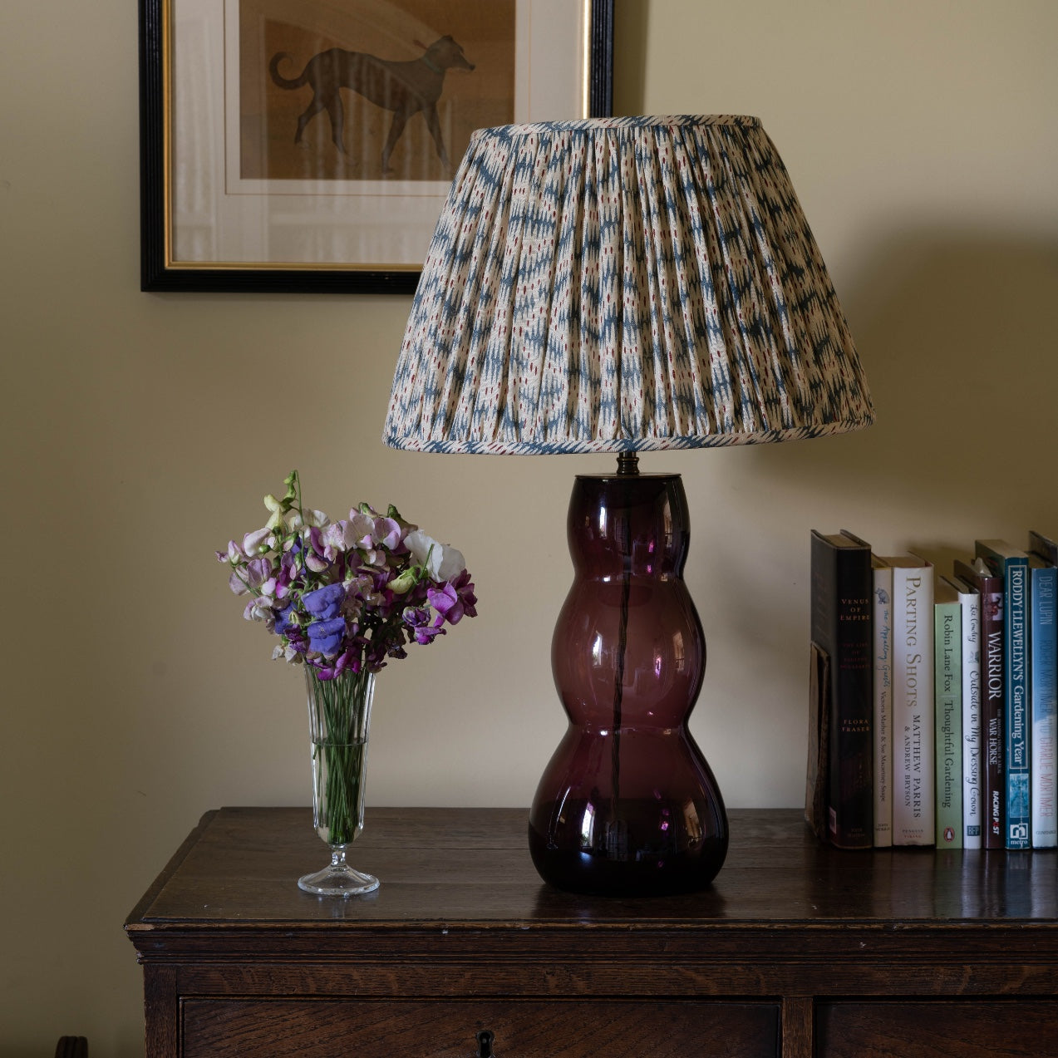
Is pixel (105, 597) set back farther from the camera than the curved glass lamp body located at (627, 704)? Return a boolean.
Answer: True
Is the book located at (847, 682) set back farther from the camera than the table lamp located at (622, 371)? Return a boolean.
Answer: True
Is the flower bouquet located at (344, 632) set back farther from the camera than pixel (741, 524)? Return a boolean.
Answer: False
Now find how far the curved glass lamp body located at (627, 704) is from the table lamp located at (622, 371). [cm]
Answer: 29.0 cm or so.
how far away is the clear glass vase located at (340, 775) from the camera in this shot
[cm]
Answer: The camera is 135.5 cm from the clear glass vase located at (340, 775).
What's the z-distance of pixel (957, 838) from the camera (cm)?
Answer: I'd say 146.6 cm.
